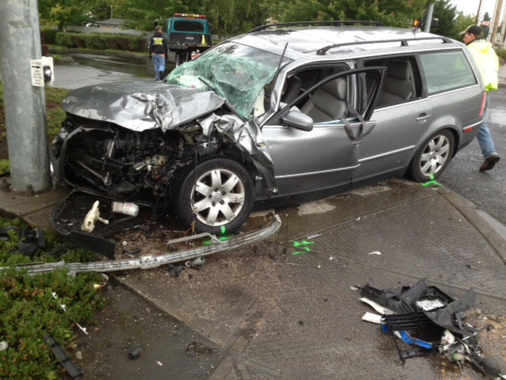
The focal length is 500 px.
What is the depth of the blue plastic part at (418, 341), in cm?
337.7
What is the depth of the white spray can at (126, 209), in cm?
438.3
